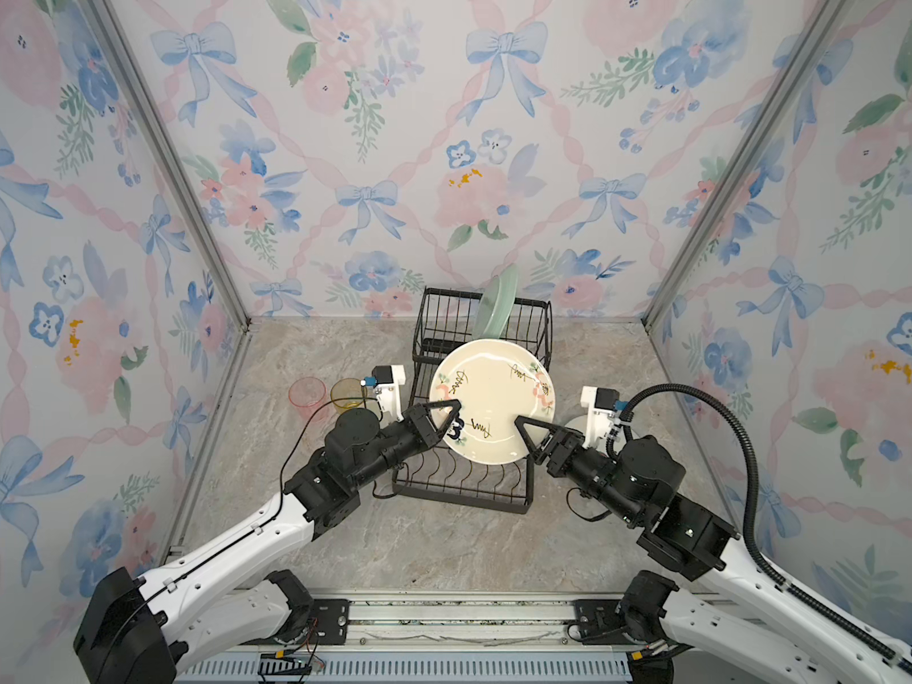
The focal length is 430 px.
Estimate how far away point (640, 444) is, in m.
0.522
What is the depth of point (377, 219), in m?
1.028
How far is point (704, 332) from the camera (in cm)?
104.0
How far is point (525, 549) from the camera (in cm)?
83.8
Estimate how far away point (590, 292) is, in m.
1.202
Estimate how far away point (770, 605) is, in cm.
46.1
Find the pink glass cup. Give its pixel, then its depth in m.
(301, 391), 0.966 m
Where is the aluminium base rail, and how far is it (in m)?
(534, 639), 0.739 m
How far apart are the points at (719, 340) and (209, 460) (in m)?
1.214
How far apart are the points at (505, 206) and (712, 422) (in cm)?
71.3
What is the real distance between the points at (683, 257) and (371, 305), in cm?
82.9
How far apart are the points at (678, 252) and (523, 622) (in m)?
0.946
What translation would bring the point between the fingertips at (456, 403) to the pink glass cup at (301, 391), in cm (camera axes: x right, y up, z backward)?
-32.9, 0.2, -27.5
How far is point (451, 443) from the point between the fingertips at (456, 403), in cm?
6.8
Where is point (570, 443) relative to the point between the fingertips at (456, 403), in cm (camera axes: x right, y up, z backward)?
14.9, -4.6, 10.4
